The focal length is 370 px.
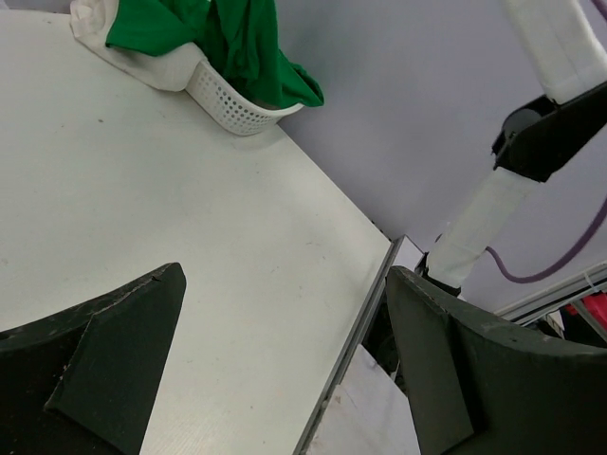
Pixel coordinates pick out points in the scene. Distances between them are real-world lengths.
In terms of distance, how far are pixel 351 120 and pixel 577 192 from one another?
18.42 inches

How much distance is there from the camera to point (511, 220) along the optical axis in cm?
78.0

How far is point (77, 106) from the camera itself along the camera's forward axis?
512 mm

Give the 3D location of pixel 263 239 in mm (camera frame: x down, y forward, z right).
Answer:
(13, 591, -52)

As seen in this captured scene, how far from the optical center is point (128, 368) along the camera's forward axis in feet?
0.346

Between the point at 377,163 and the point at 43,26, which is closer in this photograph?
the point at 43,26

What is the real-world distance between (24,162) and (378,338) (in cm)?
54.7

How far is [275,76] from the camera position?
2.257 feet

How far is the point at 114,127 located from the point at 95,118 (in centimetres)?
2.6

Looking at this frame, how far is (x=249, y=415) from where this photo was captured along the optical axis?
41.1cm

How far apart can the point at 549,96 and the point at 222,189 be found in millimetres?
449

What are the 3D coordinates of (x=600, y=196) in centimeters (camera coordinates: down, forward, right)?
(-6.5, 69.4, 57.4)

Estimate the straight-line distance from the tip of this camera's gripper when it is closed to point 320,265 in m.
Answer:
0.498

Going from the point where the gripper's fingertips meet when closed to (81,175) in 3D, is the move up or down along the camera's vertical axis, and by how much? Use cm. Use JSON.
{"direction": "up", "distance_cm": 8.5}

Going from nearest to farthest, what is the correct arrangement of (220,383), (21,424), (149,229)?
(21,424), (220,383), (149,229)

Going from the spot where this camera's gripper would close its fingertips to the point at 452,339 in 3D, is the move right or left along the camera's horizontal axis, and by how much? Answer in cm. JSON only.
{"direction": "right", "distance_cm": 4.2}

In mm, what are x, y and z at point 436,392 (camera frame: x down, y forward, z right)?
(42, 96, 36)

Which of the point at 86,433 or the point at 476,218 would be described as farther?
the point at 476,218

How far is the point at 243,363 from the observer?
443mm

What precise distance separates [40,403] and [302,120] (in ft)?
2.820

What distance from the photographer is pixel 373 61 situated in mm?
765

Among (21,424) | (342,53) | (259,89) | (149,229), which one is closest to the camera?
(21,424)

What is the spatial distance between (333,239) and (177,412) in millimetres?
426

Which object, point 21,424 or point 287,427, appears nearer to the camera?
point 21,424

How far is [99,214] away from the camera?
0.438 meters

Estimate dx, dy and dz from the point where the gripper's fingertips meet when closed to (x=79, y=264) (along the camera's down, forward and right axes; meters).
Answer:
(0.019, 0.241, -0.224)

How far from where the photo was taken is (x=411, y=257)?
859 mm
